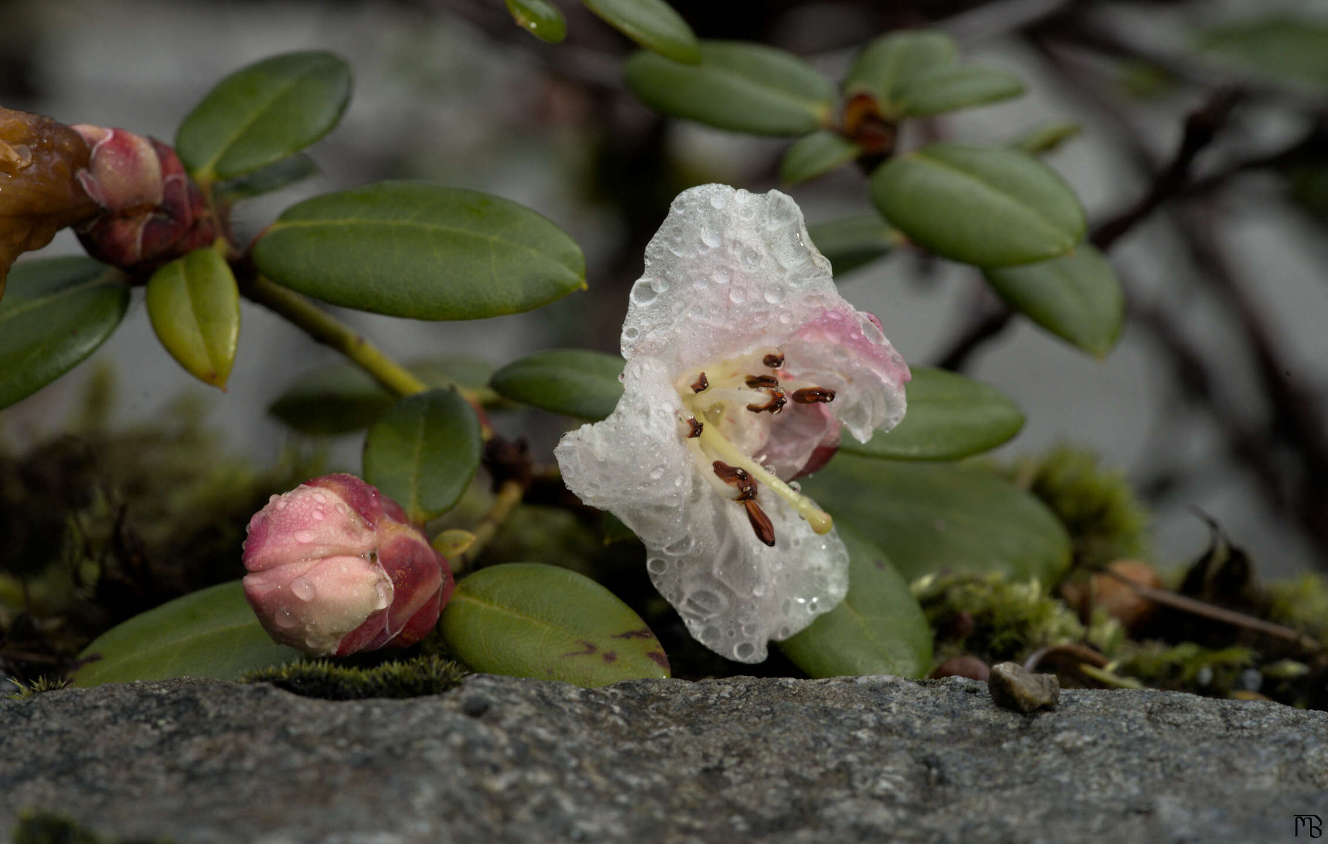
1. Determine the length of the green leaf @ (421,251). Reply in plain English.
It comes to about 1.2 inches.
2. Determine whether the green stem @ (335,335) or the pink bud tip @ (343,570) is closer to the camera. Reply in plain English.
The pink bud tip is nearer.
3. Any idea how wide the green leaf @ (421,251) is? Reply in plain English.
It's about 0.5 inches across.
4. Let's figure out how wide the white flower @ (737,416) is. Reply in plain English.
About 1.2 inches.
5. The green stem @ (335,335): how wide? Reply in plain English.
Looks like 0.1 inches.
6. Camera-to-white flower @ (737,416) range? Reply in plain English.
6.5 inches, roughly.
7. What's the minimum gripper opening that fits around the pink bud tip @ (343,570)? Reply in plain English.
roughly 0.7 inches
